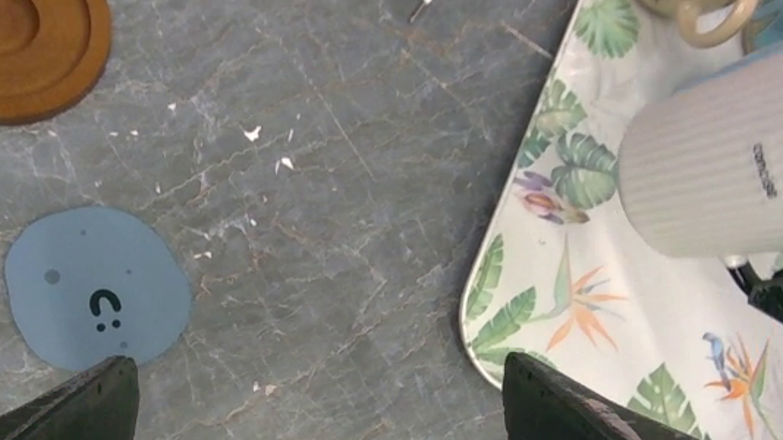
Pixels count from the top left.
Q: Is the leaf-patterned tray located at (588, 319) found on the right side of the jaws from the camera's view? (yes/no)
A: Yes.
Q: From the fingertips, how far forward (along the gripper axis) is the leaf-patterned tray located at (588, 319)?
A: Around 16.9 cm.
